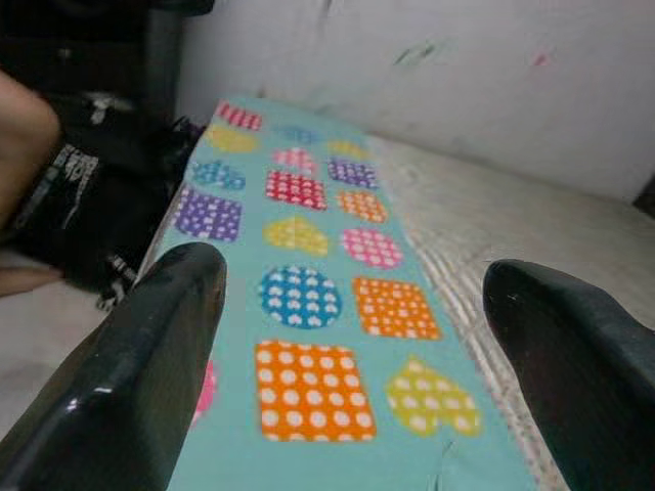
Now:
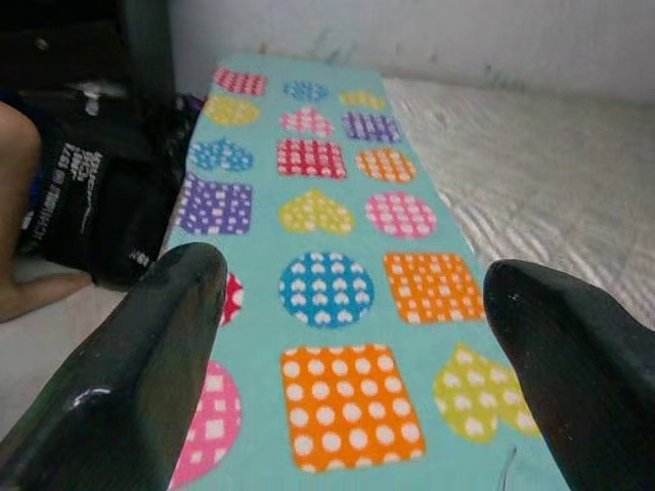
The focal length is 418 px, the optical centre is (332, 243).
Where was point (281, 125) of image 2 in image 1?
[273, 158]
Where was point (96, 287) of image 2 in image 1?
[65, 284]
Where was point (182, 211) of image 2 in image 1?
[178, 214]
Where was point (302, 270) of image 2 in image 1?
[280, 279]
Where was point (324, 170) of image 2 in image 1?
[307, 201]
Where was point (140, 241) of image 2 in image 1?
[120, 245]
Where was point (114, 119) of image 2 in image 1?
[117, 130]
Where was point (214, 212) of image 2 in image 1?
[205, 220]
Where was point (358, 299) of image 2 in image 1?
[327, 309]
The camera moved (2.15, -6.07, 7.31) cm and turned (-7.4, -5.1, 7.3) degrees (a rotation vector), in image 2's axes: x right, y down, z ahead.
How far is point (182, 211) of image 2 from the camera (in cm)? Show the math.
Same point in image 1: (178, 214)
Lens distortion: small
With the camera's turn undone = (178, 214) rotated by (7.4, 5.1, -7.3) degrees = (211, 178)
Parallax in y = 178 - 211 = -33 px
Pixels from centre = 178 - 243 = -65 px
Depth = (focal length * move down - pixels from centre * move ahead) / parallax = (418 * (-6.07) - (-65) * 7.31) / (-33) = (-2537.26 - (-475.15)) / (-33) = -2062.11 / (-33) = 62.5 cm
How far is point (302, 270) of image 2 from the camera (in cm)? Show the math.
Same point in image 1: (280, 279)
Lens distortion: small
With the camera's turn undone = (280, 279) rotated by (7.4, 5.1, -7.3) degrees = (319, 229)
Parallax in y = 229 - 270 = -41 px
Pixels from centre = 229 - 243 = -14 px
Depth = (focal length * move down - pixels from centre * move ahead) / parallax = (418 * (-6.07) - (-14) * 7.31) / (-41) = (-2537.26 - (-102.34)) / (-41) = -2434.92 / (-41) = 59.4 cm
